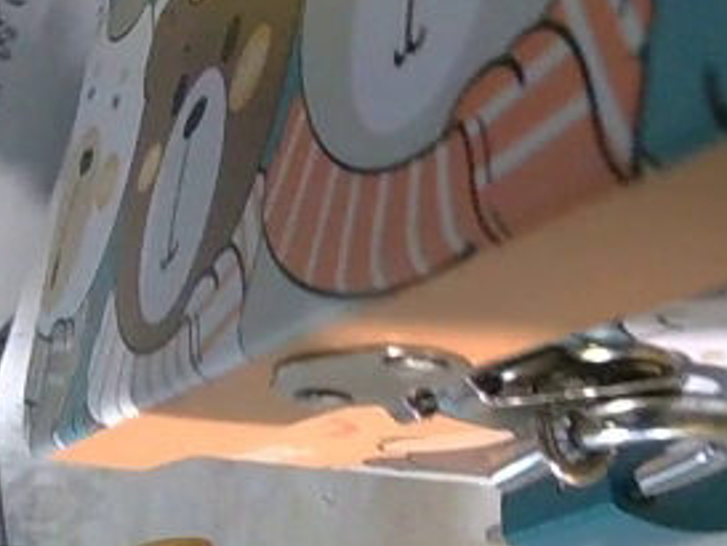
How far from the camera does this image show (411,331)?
0.233 feet

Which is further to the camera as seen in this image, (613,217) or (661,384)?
(661,384)

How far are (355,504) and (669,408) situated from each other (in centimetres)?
14.1

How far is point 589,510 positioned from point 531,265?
2.56 inches

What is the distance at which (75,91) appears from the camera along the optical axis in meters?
0.688

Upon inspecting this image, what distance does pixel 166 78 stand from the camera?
0.398ft

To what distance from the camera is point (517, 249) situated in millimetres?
54

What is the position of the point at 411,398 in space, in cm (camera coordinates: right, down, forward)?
(0.4, 1.0, 9.0)

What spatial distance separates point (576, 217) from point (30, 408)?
115mm

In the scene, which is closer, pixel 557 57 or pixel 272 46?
pixel 557 57

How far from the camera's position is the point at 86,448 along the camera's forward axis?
0.410ft

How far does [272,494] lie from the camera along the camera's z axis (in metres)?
0.261

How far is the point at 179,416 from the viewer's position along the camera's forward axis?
0.345ft

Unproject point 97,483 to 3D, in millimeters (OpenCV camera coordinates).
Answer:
(-94, 75, 405)

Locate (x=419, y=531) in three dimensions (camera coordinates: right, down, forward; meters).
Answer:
(0.011, 0.047, 0.196)

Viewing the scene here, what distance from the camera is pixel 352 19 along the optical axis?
7.6 cm

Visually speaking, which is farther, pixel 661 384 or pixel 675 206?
pixel 661 384

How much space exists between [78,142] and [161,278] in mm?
63

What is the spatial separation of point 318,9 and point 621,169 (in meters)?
0.042

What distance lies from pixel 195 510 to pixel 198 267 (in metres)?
0.221

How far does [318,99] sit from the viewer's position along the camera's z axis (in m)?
0.079
